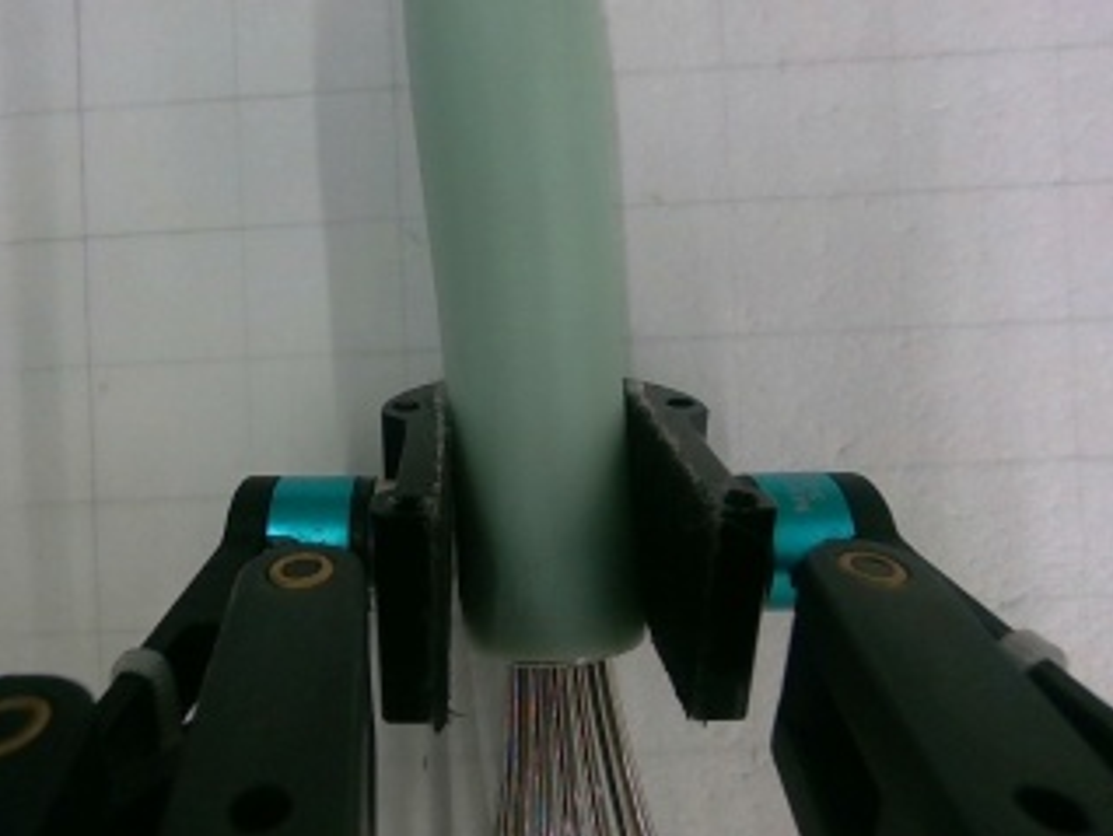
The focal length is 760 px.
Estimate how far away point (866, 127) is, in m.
0.109
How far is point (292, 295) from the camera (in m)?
0.113
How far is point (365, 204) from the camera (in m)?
0.112
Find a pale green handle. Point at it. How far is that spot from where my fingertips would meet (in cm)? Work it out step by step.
Where the fingertips would meet: pixel (519, 462), depth ≈ 11.2 cm
Pale green handle: pixel (505, 57), depth ≈ 8.3 cm
Ahead = object depth - fingertip depth = 8.3 - 11.2 = -2.9 cm
Right of the fingertips ≈ -0.4 cm
Down from the fingertips ≈ -4.6 cm
Straight-line distance = √(ahead² + right² + down²) = √((-2.9)² + (-0.4)² + (-4.6)²) = 5.5 cm
